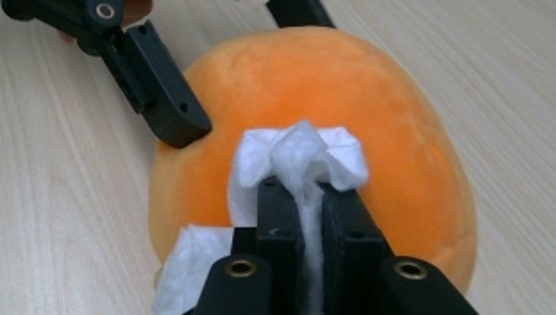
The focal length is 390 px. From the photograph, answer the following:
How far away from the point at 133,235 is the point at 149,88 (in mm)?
91

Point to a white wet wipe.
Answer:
[297, 161]

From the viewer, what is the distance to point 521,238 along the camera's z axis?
223 mm

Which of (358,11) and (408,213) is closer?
(408,213)

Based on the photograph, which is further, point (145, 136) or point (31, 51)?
point (31, 51)

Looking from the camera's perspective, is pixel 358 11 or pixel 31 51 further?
pixel 358 11

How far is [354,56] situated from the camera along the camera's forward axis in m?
0.111

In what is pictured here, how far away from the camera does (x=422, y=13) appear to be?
1.111ft

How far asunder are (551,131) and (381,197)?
0.816 ft

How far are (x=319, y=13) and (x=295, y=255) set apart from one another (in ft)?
0.432

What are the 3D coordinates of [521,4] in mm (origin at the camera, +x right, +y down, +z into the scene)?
(224, -141, 372)

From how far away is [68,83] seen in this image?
237 mm

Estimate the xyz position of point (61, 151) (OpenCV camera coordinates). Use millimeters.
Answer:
(-119, -3, 209)

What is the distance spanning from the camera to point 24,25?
259 mm

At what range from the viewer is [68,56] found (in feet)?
0.819

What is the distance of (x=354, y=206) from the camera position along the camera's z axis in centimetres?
8.4

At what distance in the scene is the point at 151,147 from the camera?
21.9 cm

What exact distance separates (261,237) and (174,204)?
4.2cm
